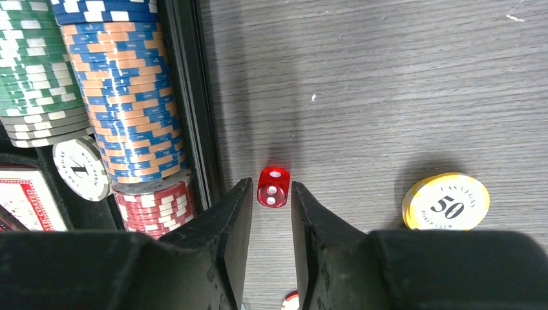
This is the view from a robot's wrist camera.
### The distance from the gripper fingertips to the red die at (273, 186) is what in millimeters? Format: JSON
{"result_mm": 2}

